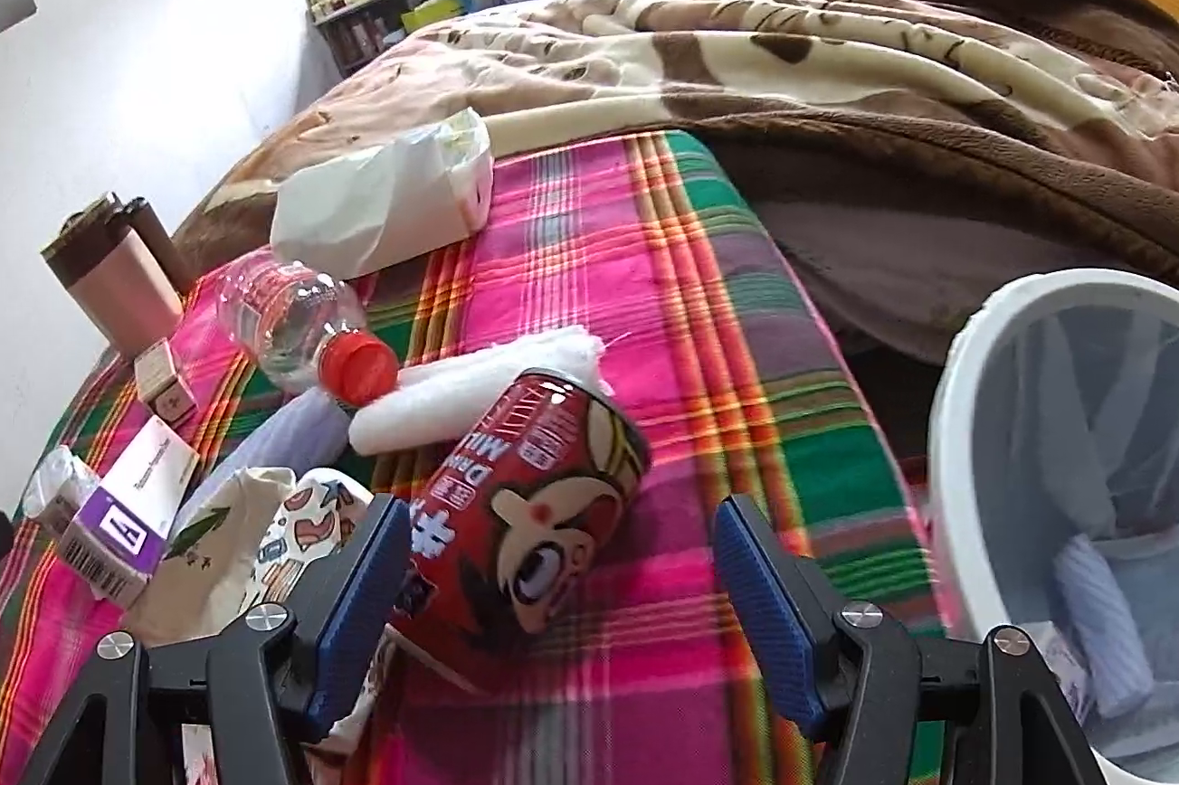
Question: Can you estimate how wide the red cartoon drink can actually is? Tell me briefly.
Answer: The width across the red cartoon drink can works out to 4.7 cm.

